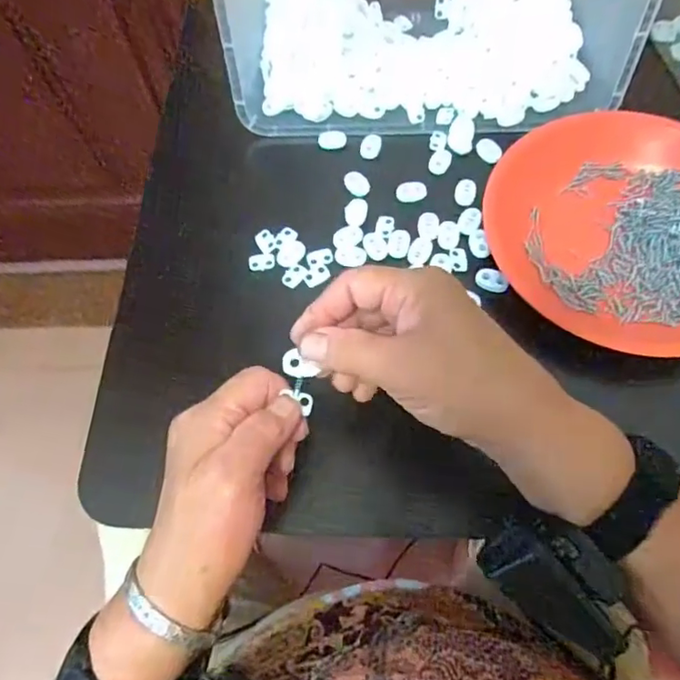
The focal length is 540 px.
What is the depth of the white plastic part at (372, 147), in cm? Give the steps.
Edge pixels: (370, 134), (370, 160)
Physical size ≈ 2.1 cm
Apparent size = 160 - 134 = 26 px
Depth = focal length · physical size / apparent size = 540 · 2.1 / 26 = 43.6 cm
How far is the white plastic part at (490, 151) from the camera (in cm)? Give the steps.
Edge pixels: (477, 141), (499, 159)
Physical size ≈ 2.2 cm
Apparent size = √((499 - 477)² + (159 - 141)²) = 28 px
Depth = focal length · physical size / apparent size = 540 · 2.2 / 28 = 42.4 cm
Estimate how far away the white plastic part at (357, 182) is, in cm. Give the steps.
Edge pixels: (344, 184), (370, 184)
Physical size ≈ 2.0 cm
Apparent size = 370 - 344 = 26 px
Depth = focal length · physical size / apparent size = 540 · 2.0 / 26 = 41.5 cm
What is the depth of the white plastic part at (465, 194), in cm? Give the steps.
Edge pixels: (465, 178), (465, 207)
Physical size ≈ 2.1 cm
Apparent size = 207 - 178 = 29 px
Depth = focal length · physical size / apparent size = 540 · 2.1 / 29 = 39.1 cm
